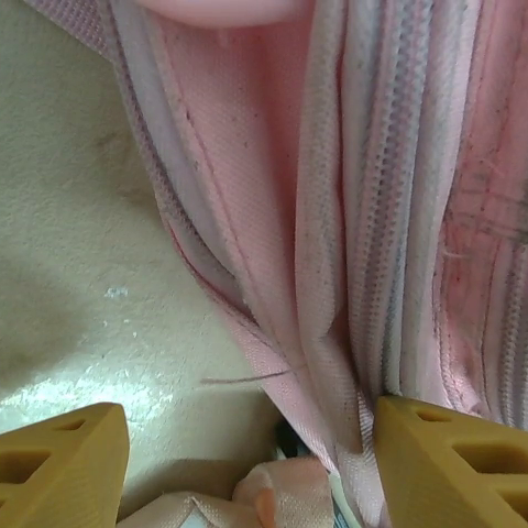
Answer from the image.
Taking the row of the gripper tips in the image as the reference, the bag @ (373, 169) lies above it.
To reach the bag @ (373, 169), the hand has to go right.
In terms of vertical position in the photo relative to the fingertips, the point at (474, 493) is further down.
